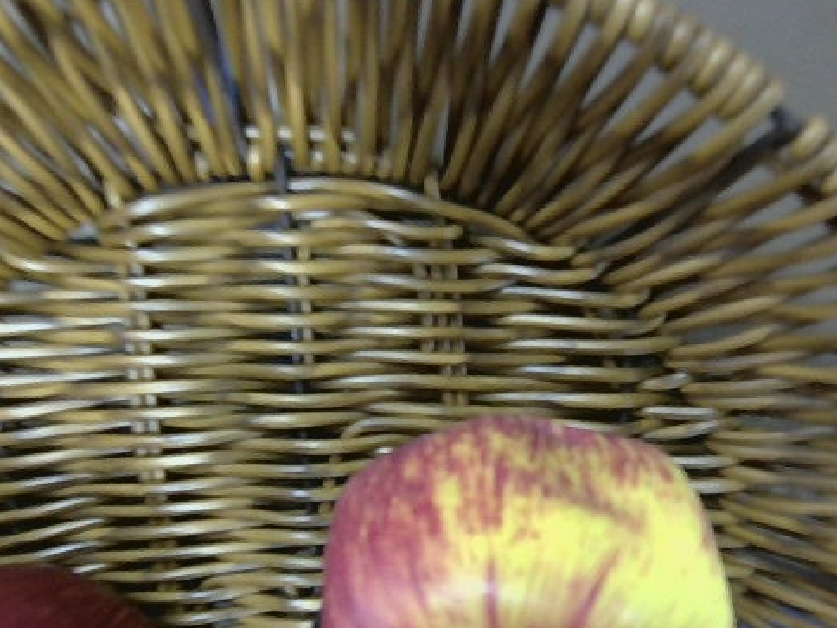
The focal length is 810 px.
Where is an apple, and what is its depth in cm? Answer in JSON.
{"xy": [528, 620], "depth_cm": 10.4}
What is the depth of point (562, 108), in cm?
12.8
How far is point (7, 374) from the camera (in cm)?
16.2
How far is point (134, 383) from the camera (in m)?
0.162
